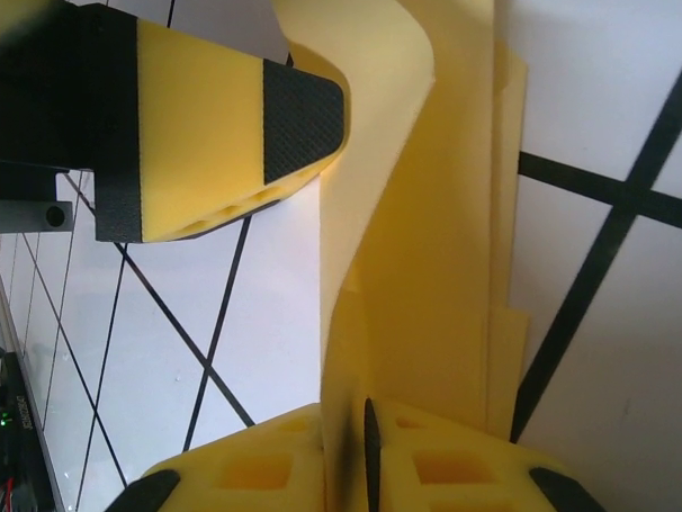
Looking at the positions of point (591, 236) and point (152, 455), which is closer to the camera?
point (591, 236)

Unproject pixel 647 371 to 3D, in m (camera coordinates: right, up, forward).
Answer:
(0.046, -0.017, 0.066)

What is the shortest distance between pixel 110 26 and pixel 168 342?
120mm

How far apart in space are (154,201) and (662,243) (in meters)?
0.11

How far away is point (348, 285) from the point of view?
0.10 metres

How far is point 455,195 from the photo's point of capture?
8.6cm

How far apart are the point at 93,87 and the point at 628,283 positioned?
0.13m

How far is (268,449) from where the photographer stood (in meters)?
0.07

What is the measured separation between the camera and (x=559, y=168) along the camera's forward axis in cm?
7.6

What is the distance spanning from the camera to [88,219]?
277 mm

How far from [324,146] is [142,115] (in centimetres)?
5.1

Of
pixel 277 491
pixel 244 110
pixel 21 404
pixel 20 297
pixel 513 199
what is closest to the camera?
pixel 277 491

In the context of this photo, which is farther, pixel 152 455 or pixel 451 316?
pixel 152 455

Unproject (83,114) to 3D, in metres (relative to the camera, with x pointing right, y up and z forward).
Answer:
(-0.070, 0.039, 0.121)

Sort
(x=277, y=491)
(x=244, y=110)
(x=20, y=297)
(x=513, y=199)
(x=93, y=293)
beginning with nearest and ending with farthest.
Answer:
(x=277, y=491)
(x=513, y=199)
(x=244, y=110)
(x=93, y=293)
(x=20, y=297)

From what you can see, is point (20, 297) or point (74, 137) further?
point (20, 297)

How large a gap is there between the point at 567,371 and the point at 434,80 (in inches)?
2.31

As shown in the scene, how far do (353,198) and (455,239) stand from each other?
1.04 inches

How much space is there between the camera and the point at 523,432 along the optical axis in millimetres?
79

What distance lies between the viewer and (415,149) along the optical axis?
0.09 metres

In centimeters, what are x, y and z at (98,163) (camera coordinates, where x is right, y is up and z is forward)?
(-6.6, 2.5, 12.1)

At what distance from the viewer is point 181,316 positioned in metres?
0.18

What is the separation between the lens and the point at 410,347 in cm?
9.2
